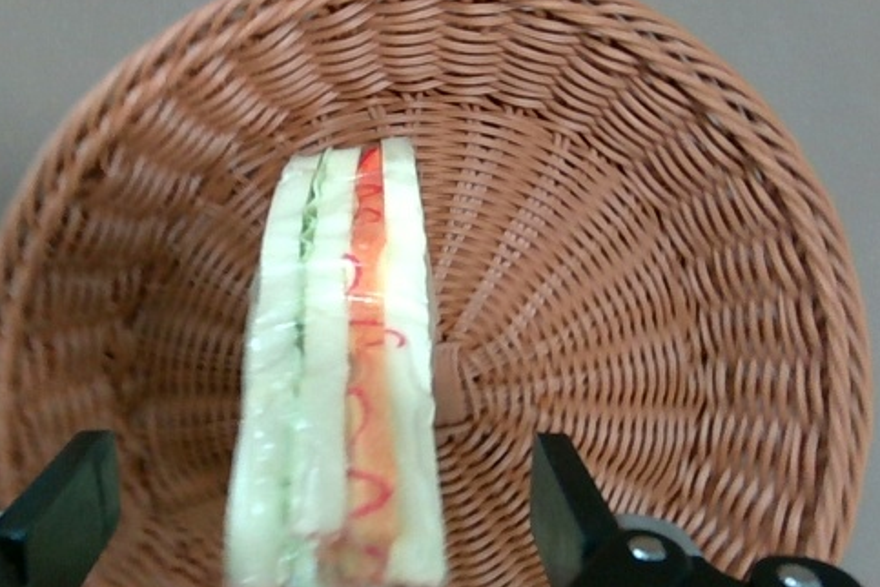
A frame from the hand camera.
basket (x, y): (671, 228)
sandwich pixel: (341, 374)
